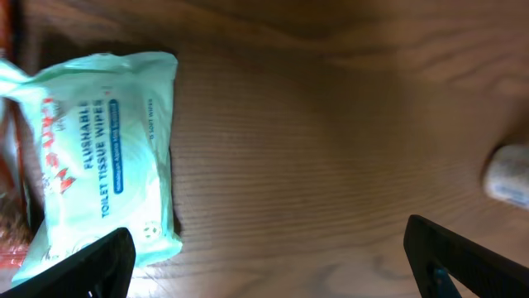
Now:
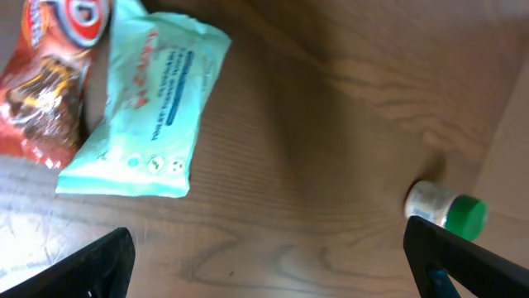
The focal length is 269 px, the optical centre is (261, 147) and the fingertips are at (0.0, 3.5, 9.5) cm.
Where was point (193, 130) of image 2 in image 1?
[157, 186]
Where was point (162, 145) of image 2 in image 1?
[120, 217]
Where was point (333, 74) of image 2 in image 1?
[340, 50]
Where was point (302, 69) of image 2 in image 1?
[293, 59]
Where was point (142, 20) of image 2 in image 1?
[29, 85]
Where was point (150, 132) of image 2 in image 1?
[96, 210]
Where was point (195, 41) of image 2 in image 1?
[115, 85]
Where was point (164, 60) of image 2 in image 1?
[77, 125]
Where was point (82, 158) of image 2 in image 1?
[30, 259]
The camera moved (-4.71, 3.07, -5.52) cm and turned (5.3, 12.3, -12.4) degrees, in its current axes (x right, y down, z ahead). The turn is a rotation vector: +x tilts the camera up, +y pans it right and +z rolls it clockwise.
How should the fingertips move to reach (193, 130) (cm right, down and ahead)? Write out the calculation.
In image 1: (157, 186)
Lens distortion: small
Without the rotation = (157, 186) rotated by (-5.3, -12.3, 12.4) degrees = (71, 185)
Shift in x = 71 - 193 = -122 px
Pixels from centre = 71 - 261 = -190 px
Depth = (focal length × move right - pixels from centre × move ahead) / shift = (269 × (-4.71) - (-190) × (-5.52)) / (-122) = (-1266.99 - 1048.8) / (-122) = -2315.79 / (-122) = 19.0 cm
Right of the camera = (x - centre x) × depth / focal length = (193 - 261) × 19.0 / 269 = -4.8 cm
Down from the camera = (y - centre y) × depth / focal length = (130 - 147) × 19.0 / 269 = -1.2 cm
Offset = (right, down, depth) - fingertips = (-4.8, -1.2, 19.0) - (0.0, 3.5, 9.5) = (-4.8, -4.7, 9.5) cm
If I closed now, would that point be between the fingertips? no
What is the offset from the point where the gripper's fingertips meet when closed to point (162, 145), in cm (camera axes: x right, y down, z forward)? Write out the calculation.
In image 1: (120, 217)
Lens distortion: small
Without the rotation = (120, 217) rotated by (-5.3, -12.3, 12.4) degrees = (13, 213)
Shift in x = 13 - 162 = -149 px
Pixels from centre = 13 - 261 = -248 px
Depth = (focal length × move right - pixels from centre × move ahead) / shift = (269 × (-4.71) - (-248) × (-5.52)) / (-149) = (-1266.99 - 1368.96) / (-149) = -2635.95 / (-149) = 17.7 cm
Right of the camera = (x - centre x) × depth / focal length = (162 - 261) × 17.7 / 269 = -6.5 cm
Down from the camera = (y - centre y) × depth / focal length = (145 - 147) × 17.7 / 269 = -0.1 cm
Offset = (right, down, depth) - fingertips = (-6.5, -0.1, 17.7) - (0.0, 3.5, 9.5) = (-6.5, -3.6, 8.2) cm
If I closed now, would that point be between the fingertips? no
